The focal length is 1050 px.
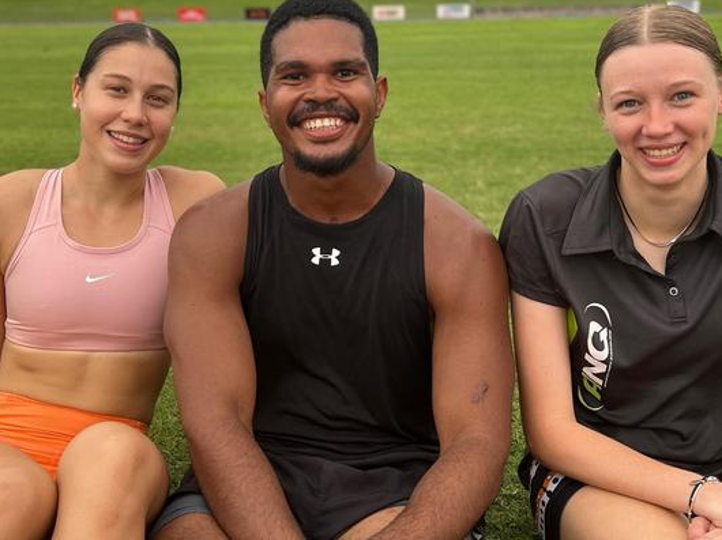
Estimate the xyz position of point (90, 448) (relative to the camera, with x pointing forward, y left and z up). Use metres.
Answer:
(2.89, 0.74, -0.49)

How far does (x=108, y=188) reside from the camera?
11.8ft

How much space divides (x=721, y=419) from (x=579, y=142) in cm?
1013

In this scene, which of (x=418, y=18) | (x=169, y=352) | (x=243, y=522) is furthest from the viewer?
(x=418, y=18)

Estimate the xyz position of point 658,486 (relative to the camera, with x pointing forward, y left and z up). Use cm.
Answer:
(283, -80, -58)

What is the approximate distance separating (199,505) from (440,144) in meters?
10.3

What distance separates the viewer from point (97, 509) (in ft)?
9.05

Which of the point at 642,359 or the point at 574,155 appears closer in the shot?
the point at 642,359

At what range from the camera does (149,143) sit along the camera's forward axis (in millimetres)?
3527

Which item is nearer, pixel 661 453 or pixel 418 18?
pixel 661 453

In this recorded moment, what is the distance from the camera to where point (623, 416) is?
3.11 meters

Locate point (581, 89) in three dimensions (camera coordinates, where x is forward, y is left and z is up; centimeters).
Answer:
(1870, -392, 323)

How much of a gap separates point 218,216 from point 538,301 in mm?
982

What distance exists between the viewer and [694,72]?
289 cm

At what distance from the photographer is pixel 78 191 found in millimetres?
3614

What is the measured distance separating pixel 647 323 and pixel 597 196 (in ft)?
1.33

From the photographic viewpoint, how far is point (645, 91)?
291 centimetres

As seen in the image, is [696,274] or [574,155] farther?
[574,155]

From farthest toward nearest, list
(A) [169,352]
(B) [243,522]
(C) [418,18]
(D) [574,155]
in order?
(C) [418,18]
(D) [574,155]
(A) [169,352]
(B) [243,522]

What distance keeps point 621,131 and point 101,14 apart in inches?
2643

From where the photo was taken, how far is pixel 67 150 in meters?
13.0

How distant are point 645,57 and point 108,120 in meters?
1.72

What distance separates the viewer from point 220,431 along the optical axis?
2947 millimetres
